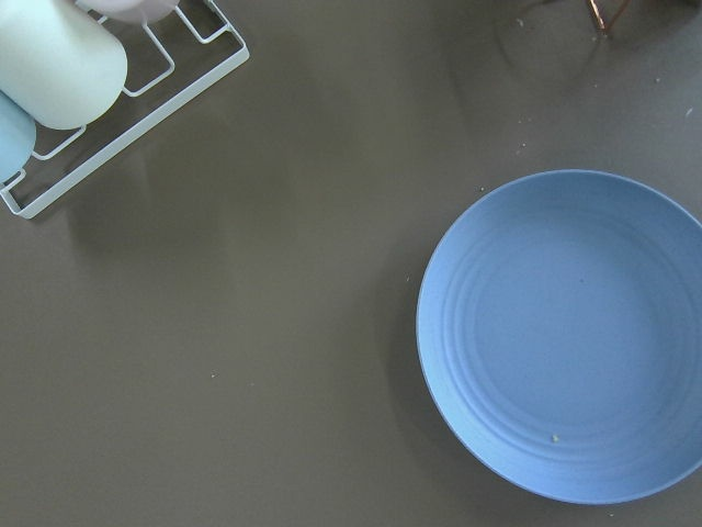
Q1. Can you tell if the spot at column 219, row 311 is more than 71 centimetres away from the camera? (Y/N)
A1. N

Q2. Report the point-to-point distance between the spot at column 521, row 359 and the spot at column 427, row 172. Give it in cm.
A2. About 15.8 centimetres.

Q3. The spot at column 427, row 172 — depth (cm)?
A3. Roughly 40.2 centimetres.

